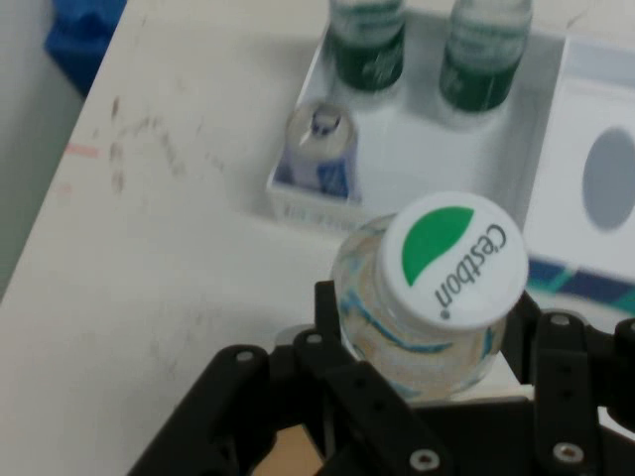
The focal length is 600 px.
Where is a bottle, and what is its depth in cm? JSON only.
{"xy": [486, 44], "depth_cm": 43.6}
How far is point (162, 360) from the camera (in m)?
0.49
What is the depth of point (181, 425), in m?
0.12
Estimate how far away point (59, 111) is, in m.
0.78
